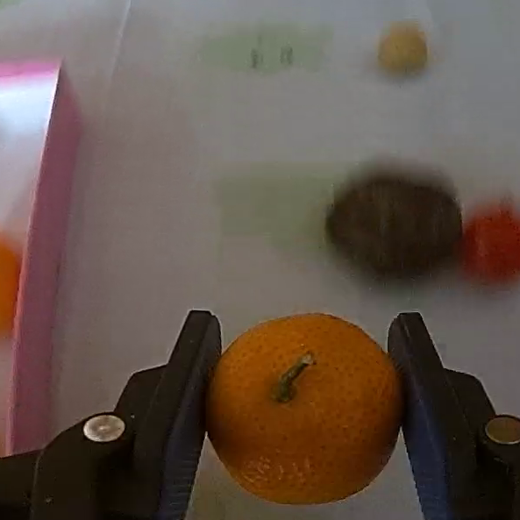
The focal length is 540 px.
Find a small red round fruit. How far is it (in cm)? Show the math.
Pixel: (497, 244)
Opposite edges: (496, 285), (502, 201)
Size in pixels = √((502 − 496)² + (285 − 201)²) = 84 px
Actual size ≈ 2.8 cm
Depth = focal length × actual size ÷ size in pixels = 540 × 2.8 ÷ 84 = 18.0 cm
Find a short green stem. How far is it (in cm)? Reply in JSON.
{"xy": [288, 385], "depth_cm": 8.9}
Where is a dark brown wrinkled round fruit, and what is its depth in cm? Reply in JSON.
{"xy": [392, 226], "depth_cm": 16.9}
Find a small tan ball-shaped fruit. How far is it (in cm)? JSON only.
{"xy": [403, 48], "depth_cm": 24.0}
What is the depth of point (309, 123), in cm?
22.8
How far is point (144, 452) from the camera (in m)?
0.071
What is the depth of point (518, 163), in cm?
21.6
